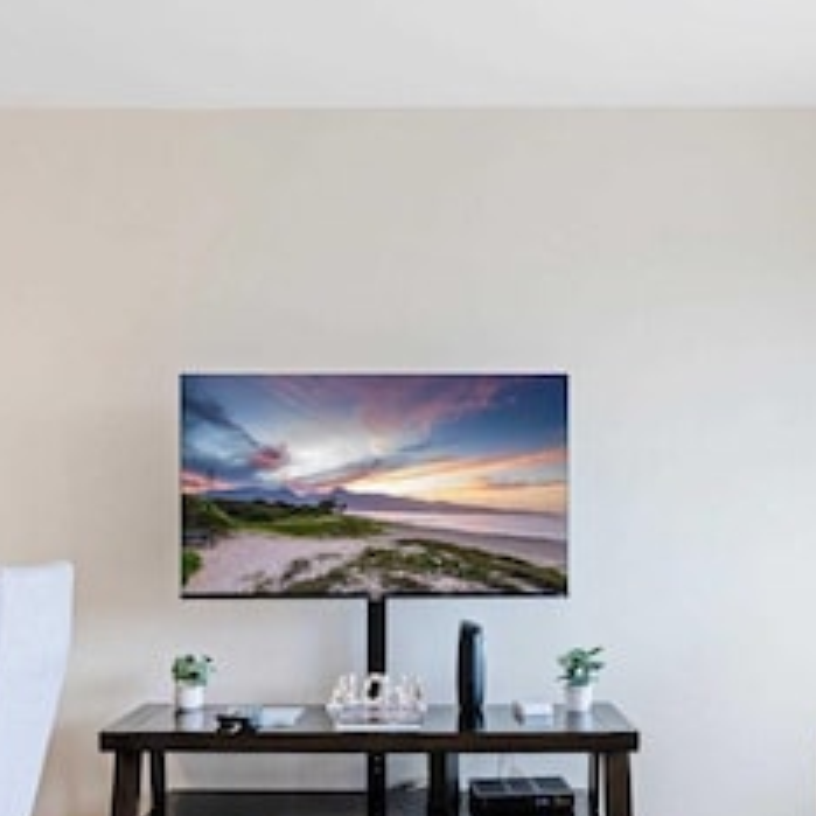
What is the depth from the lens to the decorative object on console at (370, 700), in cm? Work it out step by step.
Opposite edges: (324, 705), (428, 705)
True size parallel to the image plane: about 29.5 cm
Size in pixels = 428 - 324 = 104 px
Focal length: about 1230 px
Distance from the camera = focal length * true size / size in pixels = 1230 * 29.5 / 104 = 348.9 cm
